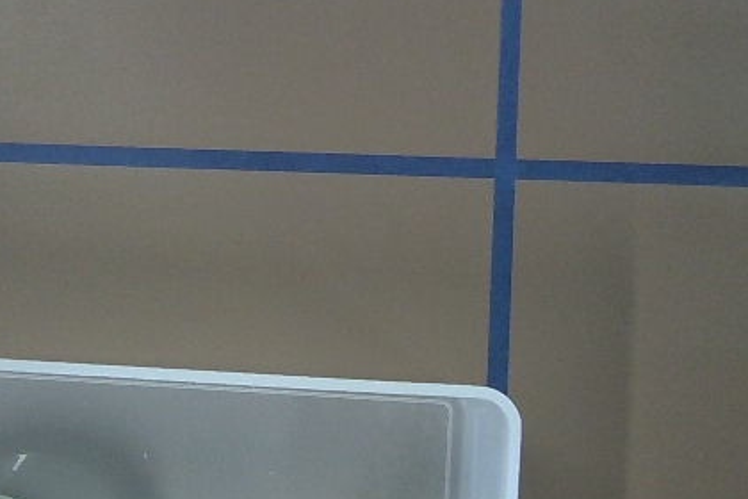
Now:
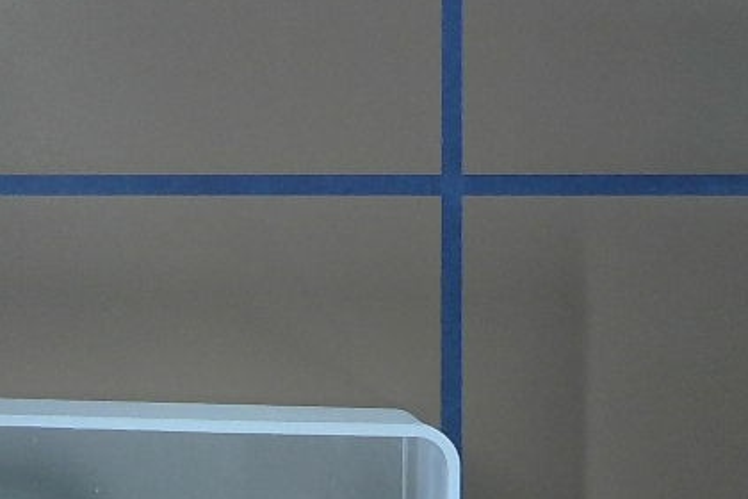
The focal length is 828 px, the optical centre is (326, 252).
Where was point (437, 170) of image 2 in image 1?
[491, 153]
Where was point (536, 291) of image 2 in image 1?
[585, 275]
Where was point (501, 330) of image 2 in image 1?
[549, 312]
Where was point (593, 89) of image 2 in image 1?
[646, 81]
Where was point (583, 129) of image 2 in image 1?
[634, 119]
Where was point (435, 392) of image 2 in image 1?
[482, 371]
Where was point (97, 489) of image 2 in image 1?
[145, 454]
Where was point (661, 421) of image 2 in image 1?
[704, 407]
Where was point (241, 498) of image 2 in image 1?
[287, 467]
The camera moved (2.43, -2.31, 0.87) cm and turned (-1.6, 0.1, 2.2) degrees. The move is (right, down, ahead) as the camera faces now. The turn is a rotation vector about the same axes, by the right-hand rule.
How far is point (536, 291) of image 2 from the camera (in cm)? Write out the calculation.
In image 1: (585, 275)
Lens distortion: small
With the camera's turn undone = (585, 275) rotated by (1.6, -0.1, -2.2) degrees = (584, 242)
Parallax in y = 242 − 291 = -49 px
Pixels from centre = 242 − 252 = -10 px
Depth = (focal length × move down − pixels from centre × move ahead) / parallax = (828 × (-2.31) − (-10) × 0.87) / (-49) = (-1912.68 − (-8.7)) / (-49) = -1903.98 / (-49) = 38.9 cm
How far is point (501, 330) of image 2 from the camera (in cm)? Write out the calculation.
In image 1: (549, 312)
Lens distortion: small
With the camera's turn undone = (549, 312) rotated by (1.6, -0.1, -2.2) degrees = (549, 280)
Parallax in y = 280 − 330 = -50 px
Pixels from centre = 280 − 252 = 28 px
Depth = (focal length × move down − pixels from centre × move ahead) / parallax = (828 × (-2.31) − 28 × 0.87) / (-50) = (-1912.68 − 24.36) / (-50) = -1937.04 / (-50) = 38.7 cm
